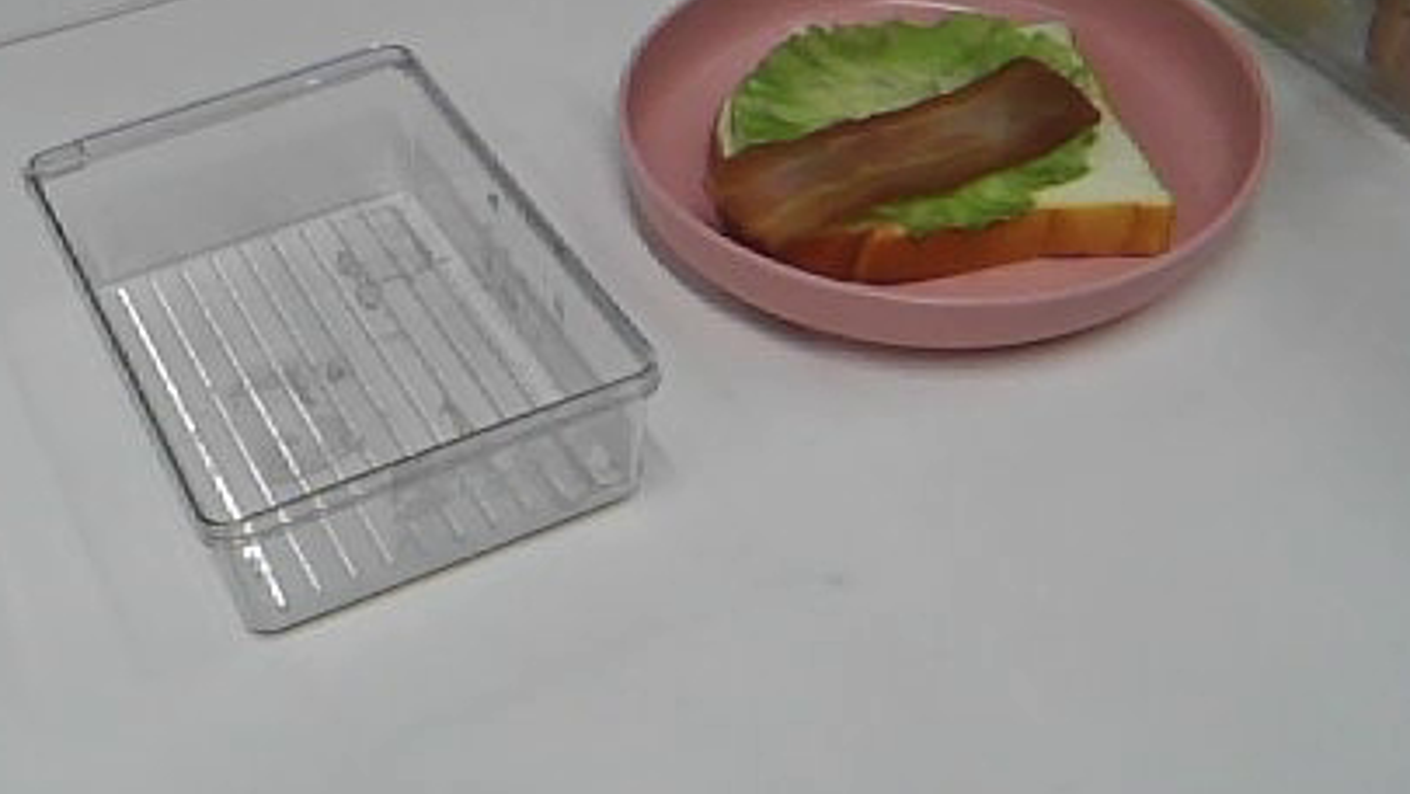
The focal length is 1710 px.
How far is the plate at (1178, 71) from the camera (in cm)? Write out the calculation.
True span ≈ 20.4 cm
Opposite edges: (621, 141), (1269, 141)
Span in the image = 1269 − 621 = 648 px
Distance = focal length × true span / span in the image = 1710 × 20.4 / 648 = 53.8 cm
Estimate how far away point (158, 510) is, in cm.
51.0
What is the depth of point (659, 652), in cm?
46.3
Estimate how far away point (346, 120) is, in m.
0.58
